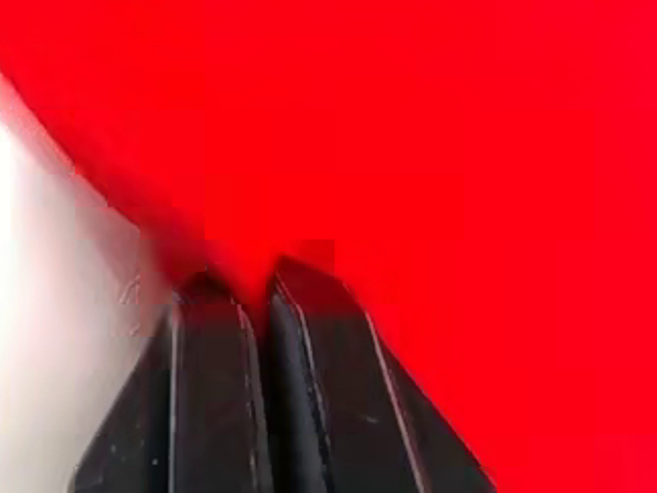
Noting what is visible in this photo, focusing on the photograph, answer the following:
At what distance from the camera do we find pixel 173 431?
0.063 meters

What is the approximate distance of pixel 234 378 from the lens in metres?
0.068

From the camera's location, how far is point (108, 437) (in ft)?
0.213

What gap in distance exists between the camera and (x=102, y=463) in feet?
0.205

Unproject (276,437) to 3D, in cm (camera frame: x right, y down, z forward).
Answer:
(-0.5, 1.7, 7.0)

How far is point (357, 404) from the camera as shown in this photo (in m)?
0.067

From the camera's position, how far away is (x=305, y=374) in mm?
69

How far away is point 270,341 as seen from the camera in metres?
0.078

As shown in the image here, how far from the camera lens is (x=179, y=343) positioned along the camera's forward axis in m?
0.071

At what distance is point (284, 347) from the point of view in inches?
2.92
